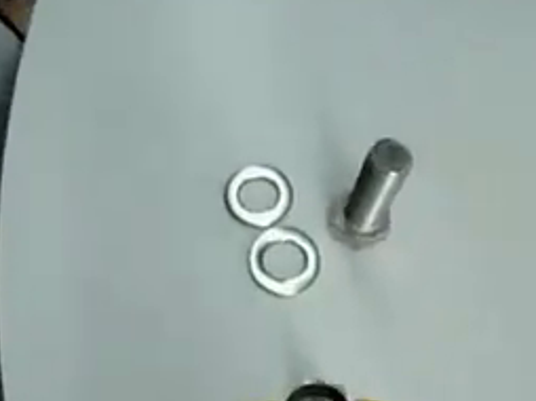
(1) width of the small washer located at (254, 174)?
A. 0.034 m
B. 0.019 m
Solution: A
